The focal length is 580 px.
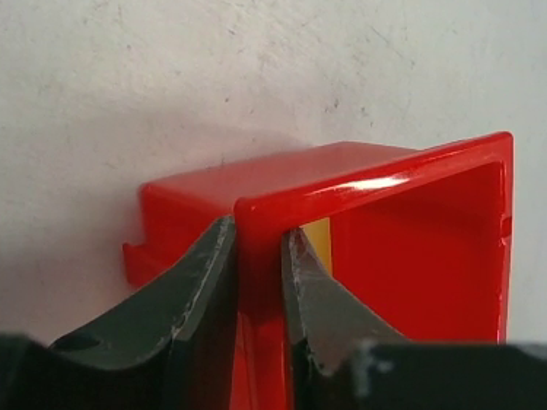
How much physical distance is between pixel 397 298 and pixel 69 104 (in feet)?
0.512

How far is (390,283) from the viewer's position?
0.252 metres

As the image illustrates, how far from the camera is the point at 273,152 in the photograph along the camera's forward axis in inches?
9.83

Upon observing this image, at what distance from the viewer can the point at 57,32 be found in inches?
6.71

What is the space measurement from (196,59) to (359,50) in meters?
0.108

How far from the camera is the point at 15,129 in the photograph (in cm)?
16.5

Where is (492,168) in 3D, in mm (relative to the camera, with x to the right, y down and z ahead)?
(79, -13, 205)

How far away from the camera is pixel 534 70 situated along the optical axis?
485mm

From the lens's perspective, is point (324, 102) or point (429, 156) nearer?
point (429, 156)

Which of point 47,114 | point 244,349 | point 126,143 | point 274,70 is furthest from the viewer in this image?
point 274,70

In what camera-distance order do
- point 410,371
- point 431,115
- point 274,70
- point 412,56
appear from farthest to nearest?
point 431,115 > point 412,56 > point 274,70 > point 410,371

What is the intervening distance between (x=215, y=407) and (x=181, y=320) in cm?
2.6

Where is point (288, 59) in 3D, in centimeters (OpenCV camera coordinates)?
(0.6, -6.4, 24.9)

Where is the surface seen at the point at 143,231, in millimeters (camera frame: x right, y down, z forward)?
(-45, 9, 203)

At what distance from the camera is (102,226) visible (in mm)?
192

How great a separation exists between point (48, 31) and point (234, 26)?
77mm

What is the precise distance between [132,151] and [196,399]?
5.02 inches

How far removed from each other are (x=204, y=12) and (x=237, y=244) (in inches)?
4.42

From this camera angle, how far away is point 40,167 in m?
0.172

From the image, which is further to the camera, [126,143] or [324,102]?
[324,102]

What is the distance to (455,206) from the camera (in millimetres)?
220

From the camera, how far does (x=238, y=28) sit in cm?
22.5

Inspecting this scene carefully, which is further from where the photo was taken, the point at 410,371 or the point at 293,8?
the point at 293,8
